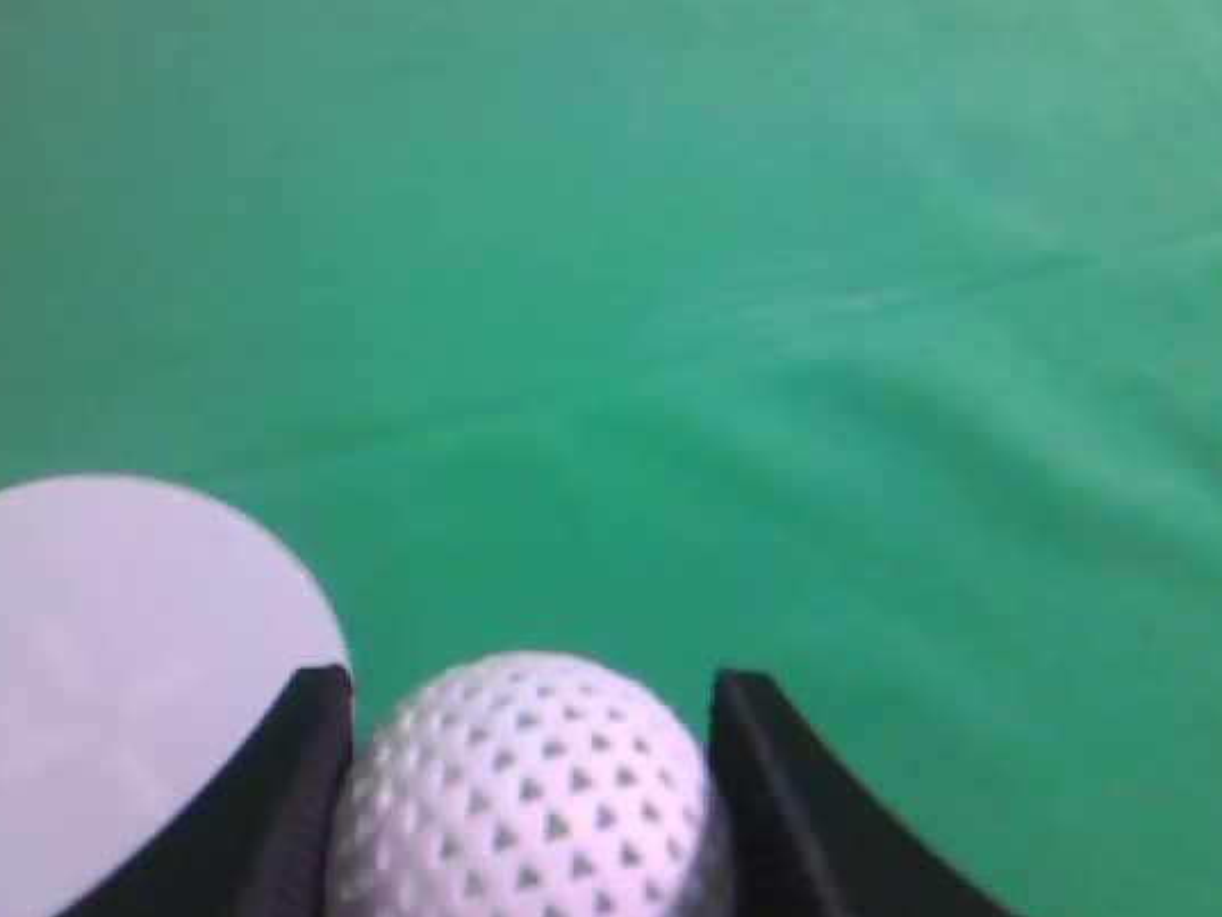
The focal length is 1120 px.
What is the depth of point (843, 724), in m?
0.28
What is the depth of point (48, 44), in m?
0.27
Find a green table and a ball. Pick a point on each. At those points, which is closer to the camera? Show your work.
Green table: pixel (813, 299), depth ≈ 27.8 cm
Ball: pixel (538, 849), depth ≈ 9.4 cm
Depths: 9.4 < 27.8
Answer: ball
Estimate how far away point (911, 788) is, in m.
0.28
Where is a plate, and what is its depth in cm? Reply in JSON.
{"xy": [64, 686], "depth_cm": 27.0}
